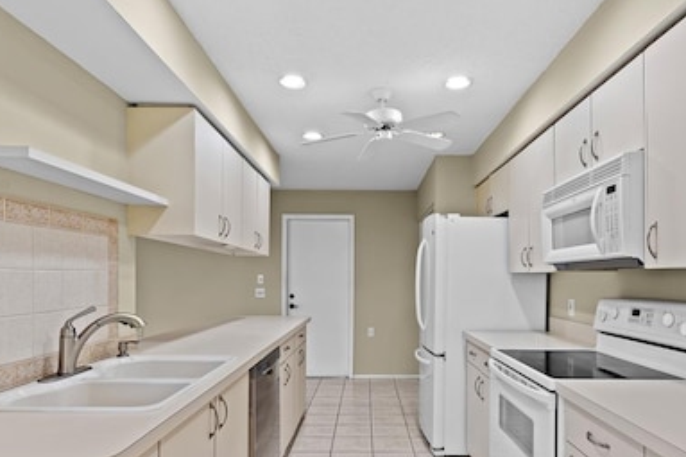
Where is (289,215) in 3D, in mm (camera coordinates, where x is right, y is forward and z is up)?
(-659, 6170, 127)

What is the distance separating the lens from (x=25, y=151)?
148 cm

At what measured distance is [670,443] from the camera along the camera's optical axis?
1016 millimetres

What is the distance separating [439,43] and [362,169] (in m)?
2.67

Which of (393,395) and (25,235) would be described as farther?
(393,395)

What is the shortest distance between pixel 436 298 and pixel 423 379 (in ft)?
2.61

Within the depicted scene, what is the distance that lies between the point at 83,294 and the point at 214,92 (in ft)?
4.26

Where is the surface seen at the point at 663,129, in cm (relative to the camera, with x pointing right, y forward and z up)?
(107, 157, 32)

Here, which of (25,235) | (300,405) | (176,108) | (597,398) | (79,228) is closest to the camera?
(597,398)

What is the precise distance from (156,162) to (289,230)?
3.59 metres

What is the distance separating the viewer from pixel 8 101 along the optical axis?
174 cm

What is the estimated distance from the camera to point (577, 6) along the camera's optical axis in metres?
2.09

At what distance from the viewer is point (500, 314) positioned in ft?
11.0

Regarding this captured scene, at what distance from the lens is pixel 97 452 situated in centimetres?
103

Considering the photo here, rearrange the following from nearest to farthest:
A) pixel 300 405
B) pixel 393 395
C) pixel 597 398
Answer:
1. pixel 597 398
2. pixel 300 405
3. pixel 393 395

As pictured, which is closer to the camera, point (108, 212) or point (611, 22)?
point (611, 22)

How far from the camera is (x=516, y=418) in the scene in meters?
2.05

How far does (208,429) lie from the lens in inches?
65.3

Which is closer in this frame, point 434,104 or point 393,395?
point 434,104

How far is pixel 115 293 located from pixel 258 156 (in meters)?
1.77

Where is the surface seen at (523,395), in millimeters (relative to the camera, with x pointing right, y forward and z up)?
(772, 1918, -711)

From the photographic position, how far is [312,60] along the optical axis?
267cm

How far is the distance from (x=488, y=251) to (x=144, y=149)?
7.54 feet
